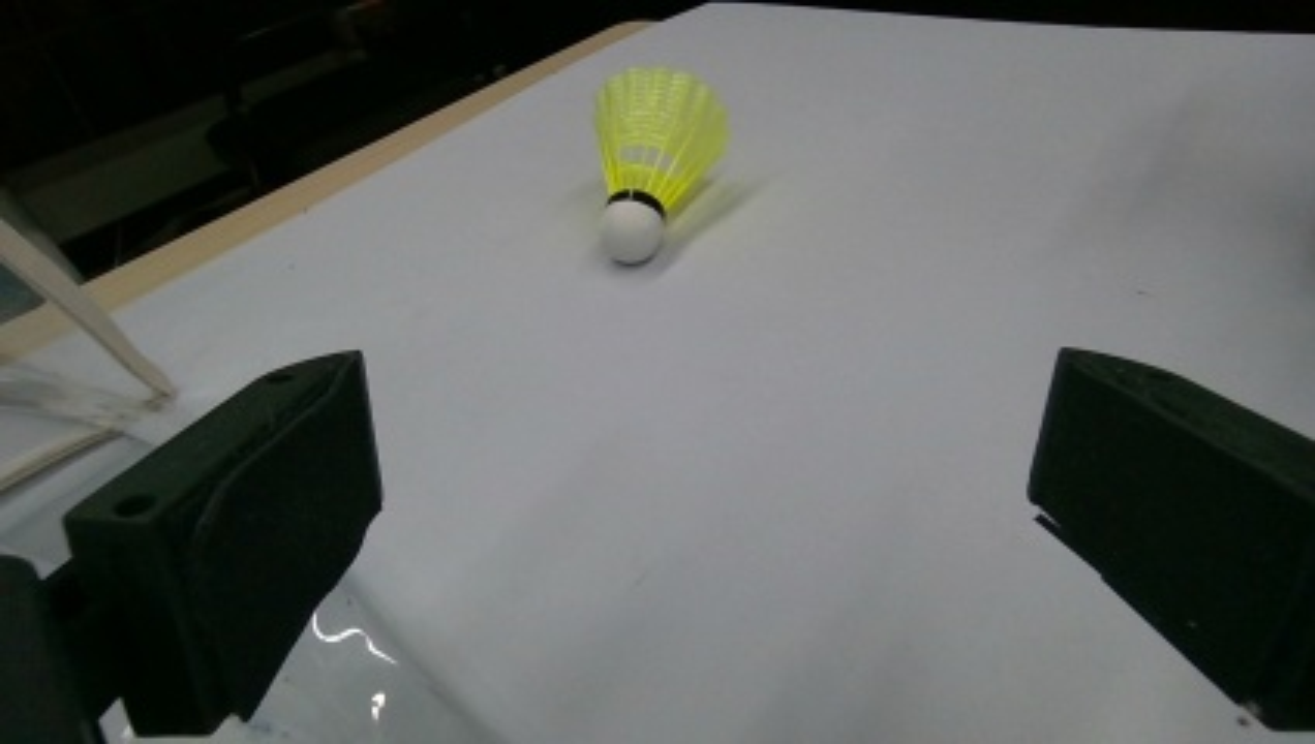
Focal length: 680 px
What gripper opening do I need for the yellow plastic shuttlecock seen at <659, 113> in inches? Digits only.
2.0
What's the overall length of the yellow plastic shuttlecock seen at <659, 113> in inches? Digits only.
3.0
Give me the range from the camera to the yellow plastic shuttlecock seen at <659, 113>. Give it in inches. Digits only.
11.4
